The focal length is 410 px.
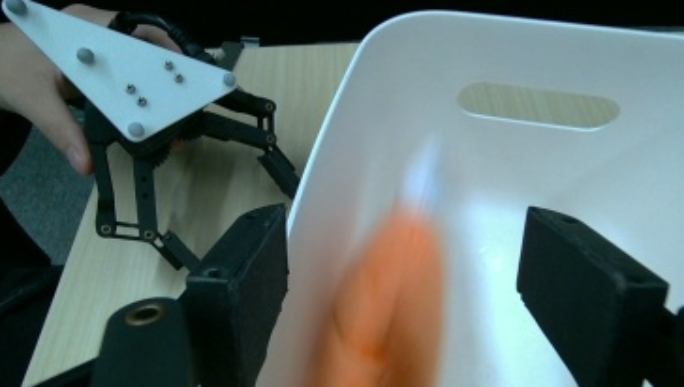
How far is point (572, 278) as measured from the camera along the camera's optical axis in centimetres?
7.7

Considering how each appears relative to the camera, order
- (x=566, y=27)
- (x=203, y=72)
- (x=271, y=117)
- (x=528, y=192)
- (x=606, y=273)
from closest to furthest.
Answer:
(x=606, y=273), (x=566, y=27), (x=203, y=72), (x=528, y=192), (x=271, y=117)

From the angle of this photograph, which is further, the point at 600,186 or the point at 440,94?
the point at 600,186

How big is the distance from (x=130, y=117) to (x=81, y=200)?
1149 mm

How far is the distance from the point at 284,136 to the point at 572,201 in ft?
0.75

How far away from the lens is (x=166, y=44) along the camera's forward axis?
233 millimetres

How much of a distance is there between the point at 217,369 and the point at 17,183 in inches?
57.54

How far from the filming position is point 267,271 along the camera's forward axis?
8.2 cm

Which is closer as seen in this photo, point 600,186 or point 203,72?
point 203,72

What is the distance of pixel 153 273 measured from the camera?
0.29 meters

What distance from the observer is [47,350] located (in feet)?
0.86

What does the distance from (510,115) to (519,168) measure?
0.11 meters

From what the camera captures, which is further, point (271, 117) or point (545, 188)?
point (271, 117)

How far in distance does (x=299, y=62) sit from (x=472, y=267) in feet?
0.83

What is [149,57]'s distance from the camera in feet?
0.66

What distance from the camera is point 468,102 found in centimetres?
36.2

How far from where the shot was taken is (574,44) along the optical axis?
18.8 centimetres

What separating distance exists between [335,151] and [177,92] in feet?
0.30

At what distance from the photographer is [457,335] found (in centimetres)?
25.1

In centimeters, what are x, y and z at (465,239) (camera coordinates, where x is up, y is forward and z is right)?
(-3.2, 28.2, 8.7)

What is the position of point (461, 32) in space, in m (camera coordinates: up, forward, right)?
(0.077, 0.195, 0.058)

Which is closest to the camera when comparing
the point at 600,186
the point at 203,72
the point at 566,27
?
the point at 566,27

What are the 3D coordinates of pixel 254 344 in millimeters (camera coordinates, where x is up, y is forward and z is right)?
(-28, 76, -16)
